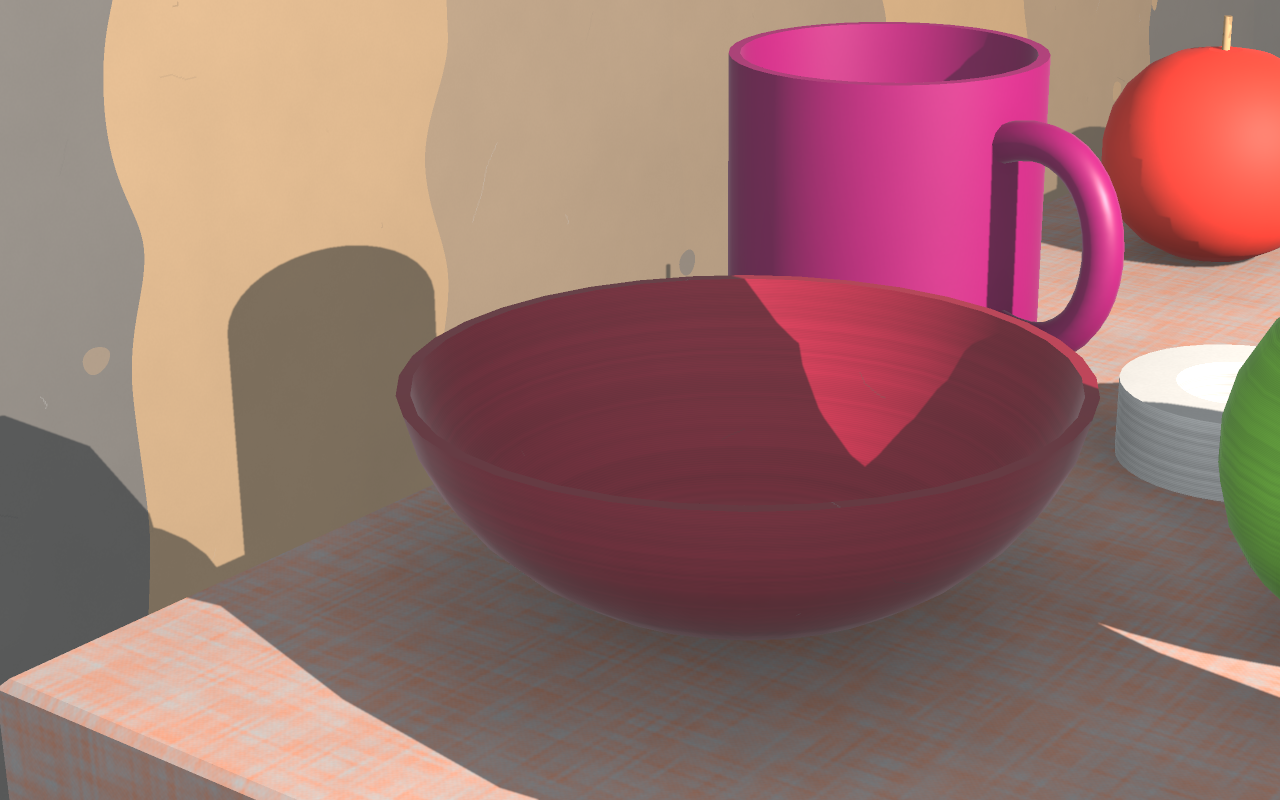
### How far into the scene is the surface at (x=251, y=122), counting from the camera? Measure in mm. Digits only.
787

### How far into the scene is the mug at (x=911, y=167), counting from the camera? Measure in mm. Digits only.
551

### How far into the scene is the bowl at (x=747, y=435), counting from the camera? Measure in mm. Digits only.
530

### How far into the scene is the surface at (x=1272, y=46), counting from the camera? Measure in mm. Digits only.
1523

### How far into the scene is the surface at (x=50, y=522), counting from the camera? Measure in mm. Digits only.
750

### How far into the scene is the surface at (x=797, y=68), counting from the camera? Measure in mm. Digits only.
616

### how far away is the bowl at (x=747, y=435) from the mug at (x=911, y=167)
Measure in mm. Digits only.
80

